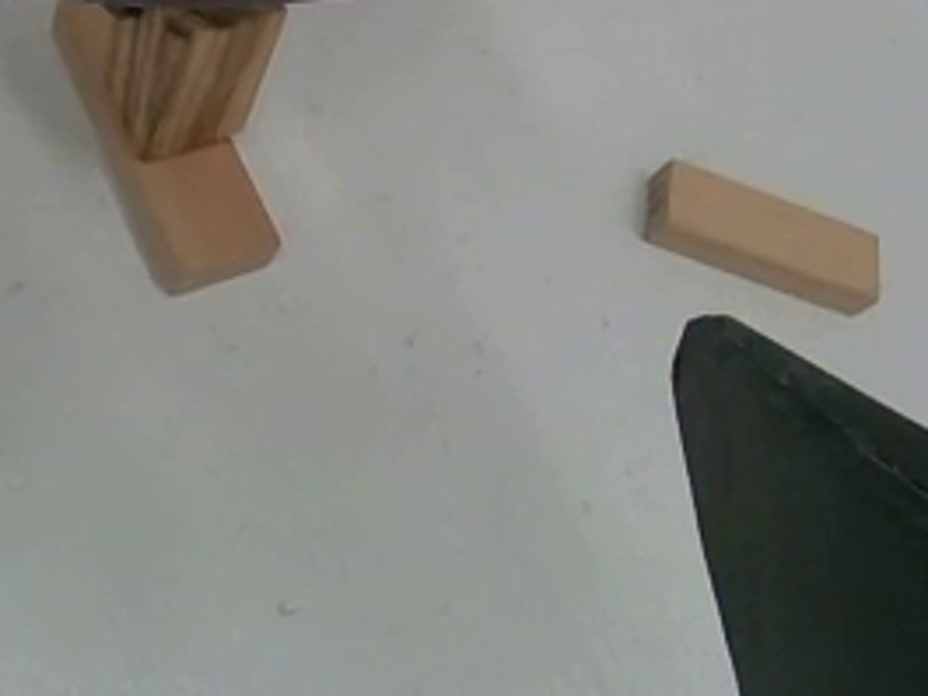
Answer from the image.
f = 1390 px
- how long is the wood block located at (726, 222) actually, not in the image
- around 0.08 meters
